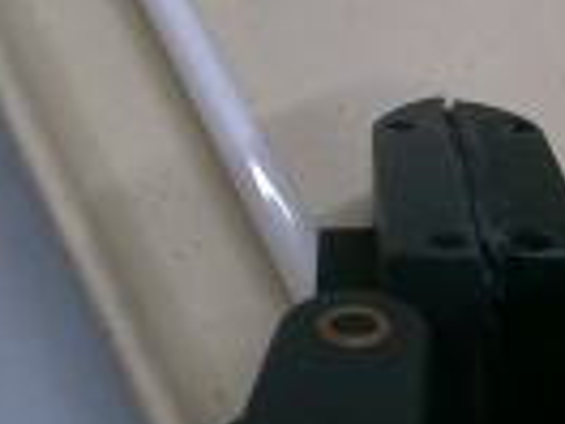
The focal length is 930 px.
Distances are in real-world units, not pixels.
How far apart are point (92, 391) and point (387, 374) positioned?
0.157 ft

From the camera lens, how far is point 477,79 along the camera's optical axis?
0.396 feet

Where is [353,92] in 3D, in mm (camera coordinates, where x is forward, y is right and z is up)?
(117, 9, 15)

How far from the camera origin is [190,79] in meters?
0.112

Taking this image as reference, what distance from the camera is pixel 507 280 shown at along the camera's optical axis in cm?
7.6

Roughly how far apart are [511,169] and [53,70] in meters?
0.055

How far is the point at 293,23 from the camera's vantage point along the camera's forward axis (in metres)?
0.119

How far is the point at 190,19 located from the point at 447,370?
0.187ft

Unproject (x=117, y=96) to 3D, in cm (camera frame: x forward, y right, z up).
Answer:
(11.1, -1.9, 1.4)

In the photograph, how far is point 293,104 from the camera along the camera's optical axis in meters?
0.115

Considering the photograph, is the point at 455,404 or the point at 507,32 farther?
the point at 507,32

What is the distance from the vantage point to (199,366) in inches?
4.08

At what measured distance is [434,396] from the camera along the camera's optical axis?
0.078 metres

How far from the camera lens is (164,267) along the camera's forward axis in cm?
10.6

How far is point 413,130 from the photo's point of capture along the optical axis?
0.313 feet

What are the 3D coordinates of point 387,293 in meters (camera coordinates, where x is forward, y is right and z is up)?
(0.077, 0.009, -0.007)

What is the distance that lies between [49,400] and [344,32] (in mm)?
57

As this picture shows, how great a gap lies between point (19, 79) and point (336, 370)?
5.6cm
